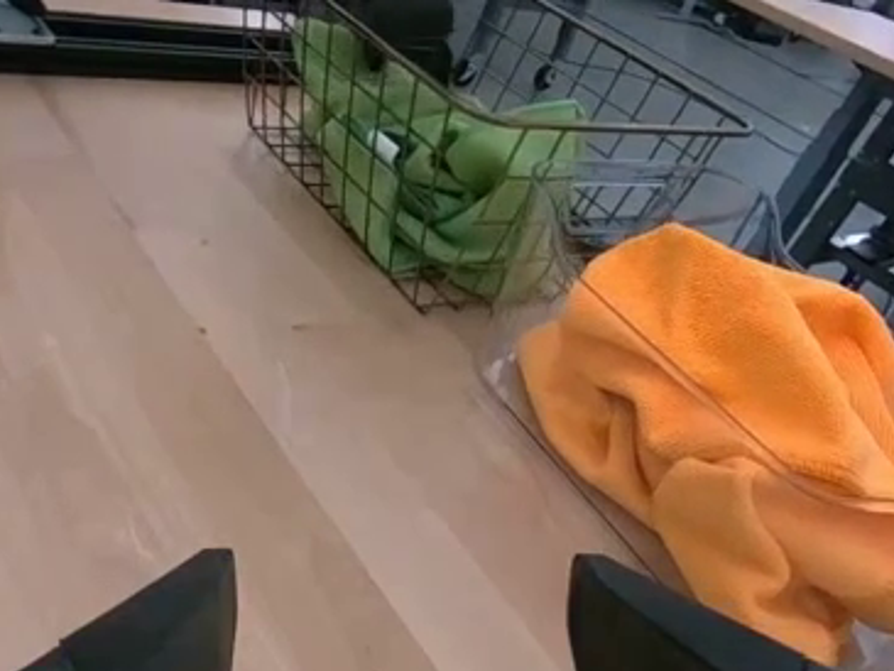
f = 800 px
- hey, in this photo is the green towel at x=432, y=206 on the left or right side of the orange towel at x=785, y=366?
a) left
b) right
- a
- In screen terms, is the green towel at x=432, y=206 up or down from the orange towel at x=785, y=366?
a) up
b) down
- a
